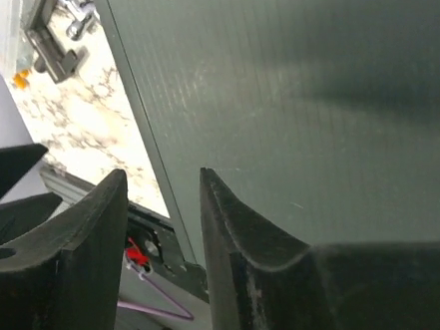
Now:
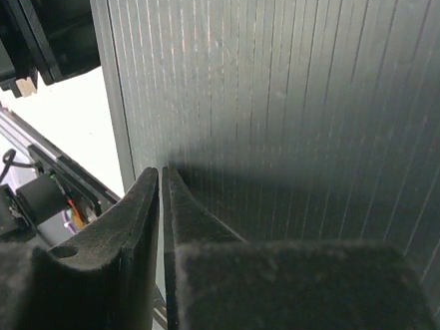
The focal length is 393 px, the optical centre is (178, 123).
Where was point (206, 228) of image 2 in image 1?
on the gripper
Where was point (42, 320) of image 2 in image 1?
on the gripper
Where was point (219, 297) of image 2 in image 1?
on the gripper
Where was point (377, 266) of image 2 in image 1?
on the gripper
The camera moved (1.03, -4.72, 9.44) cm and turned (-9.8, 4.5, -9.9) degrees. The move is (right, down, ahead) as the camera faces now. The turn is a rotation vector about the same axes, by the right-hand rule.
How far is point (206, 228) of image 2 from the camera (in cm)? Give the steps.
In image 1: it moves with the camera, so can't triangulate
Depth ≈ 8.5 cm
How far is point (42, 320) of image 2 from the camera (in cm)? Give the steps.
In image 1: it moves with the camera, so can't triangulate
Depth ≈ 3.3 cm
